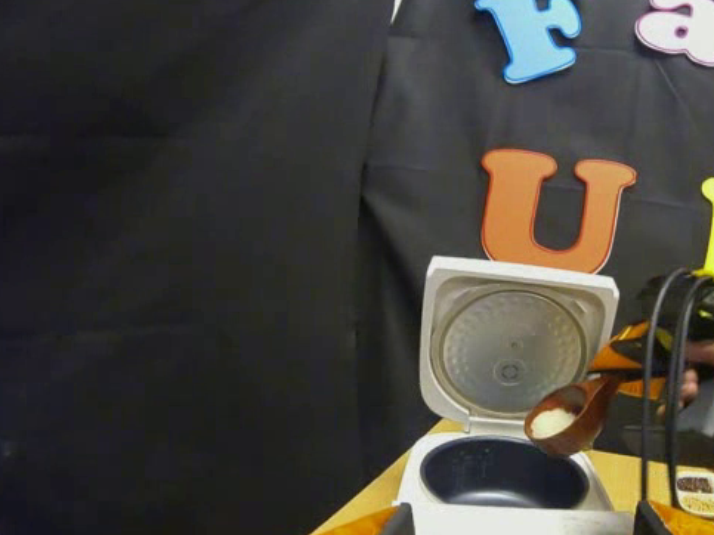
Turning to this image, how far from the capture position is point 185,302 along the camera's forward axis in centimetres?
79.5

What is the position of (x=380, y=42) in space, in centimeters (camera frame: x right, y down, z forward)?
(0.5, -57.6, 97.6)

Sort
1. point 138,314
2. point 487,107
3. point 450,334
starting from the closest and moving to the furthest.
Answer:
point 450,334
point 138,314
point 487,107

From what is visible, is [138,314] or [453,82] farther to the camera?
[453,82]

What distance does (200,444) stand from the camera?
810 mm

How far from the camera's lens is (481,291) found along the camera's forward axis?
514 mm

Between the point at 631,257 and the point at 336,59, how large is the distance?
0.765 meters

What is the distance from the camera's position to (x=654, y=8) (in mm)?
743

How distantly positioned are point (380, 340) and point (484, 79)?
68.3 centimetres

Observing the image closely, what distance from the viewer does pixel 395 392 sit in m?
1.026

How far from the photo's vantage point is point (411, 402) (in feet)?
3.318

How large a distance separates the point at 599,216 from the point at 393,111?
0.513m

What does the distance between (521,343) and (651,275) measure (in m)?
0.447

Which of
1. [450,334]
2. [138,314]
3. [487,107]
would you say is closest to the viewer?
[450,334]

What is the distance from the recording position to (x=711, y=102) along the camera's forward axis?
698 mm

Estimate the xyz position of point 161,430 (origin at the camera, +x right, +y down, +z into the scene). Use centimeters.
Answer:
(-38.1, 30.4, 76.3)

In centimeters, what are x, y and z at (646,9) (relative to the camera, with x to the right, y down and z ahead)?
(54.8, -67.6, 75.3)

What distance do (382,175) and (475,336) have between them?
57.1 cm

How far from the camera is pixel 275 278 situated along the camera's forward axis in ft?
2.970

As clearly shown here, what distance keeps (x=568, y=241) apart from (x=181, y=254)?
0.719 m

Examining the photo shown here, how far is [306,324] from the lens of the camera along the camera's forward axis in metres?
0.954

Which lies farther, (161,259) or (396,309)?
(396,309)

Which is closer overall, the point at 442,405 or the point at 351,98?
the point at 442,405
